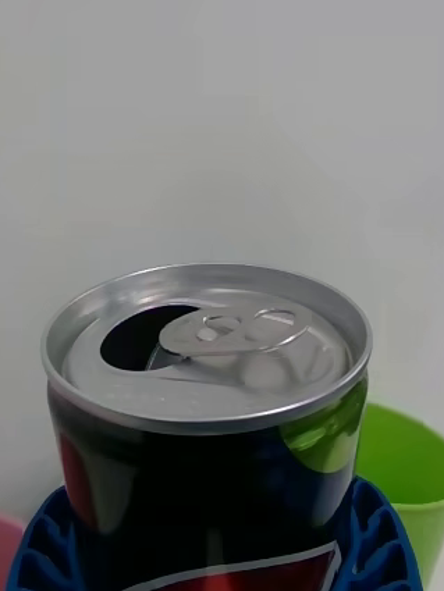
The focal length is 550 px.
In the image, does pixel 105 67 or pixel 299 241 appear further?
pixel 299 241

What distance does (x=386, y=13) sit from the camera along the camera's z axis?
42.5 centimetres

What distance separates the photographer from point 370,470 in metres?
0.506

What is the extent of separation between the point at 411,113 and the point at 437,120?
0.042 metres

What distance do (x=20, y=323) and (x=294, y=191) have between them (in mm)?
221

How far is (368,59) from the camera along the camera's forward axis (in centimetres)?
42.6

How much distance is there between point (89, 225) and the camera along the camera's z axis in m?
0.324

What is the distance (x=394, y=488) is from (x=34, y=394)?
0.329 metres

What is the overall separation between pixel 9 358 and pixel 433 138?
0.410 meters

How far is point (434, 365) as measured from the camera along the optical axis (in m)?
0.658

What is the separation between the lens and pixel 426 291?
583mm

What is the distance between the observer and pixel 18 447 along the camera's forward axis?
0.342 metres

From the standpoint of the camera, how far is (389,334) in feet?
1.863

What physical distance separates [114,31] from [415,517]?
35.7 centimetres

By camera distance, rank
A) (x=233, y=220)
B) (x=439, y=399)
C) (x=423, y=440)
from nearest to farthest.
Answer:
(x=233, y=220) → (x=423, y=440) → (x=439, y=399)

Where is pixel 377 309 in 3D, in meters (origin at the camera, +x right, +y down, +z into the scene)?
(0.153, 0.014, 0.539)

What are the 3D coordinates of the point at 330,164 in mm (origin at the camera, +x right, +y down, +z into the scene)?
(86, -103, 434)

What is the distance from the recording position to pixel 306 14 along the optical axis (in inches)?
15.02

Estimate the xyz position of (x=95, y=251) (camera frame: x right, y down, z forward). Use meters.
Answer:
(-0.076, -0.027, 0.331)

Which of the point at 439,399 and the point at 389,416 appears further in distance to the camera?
the point at 439,399

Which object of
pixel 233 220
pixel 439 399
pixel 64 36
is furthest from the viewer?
pixel 439 399

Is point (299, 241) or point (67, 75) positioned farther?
point (299, 241)

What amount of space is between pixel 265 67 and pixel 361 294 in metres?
0.231
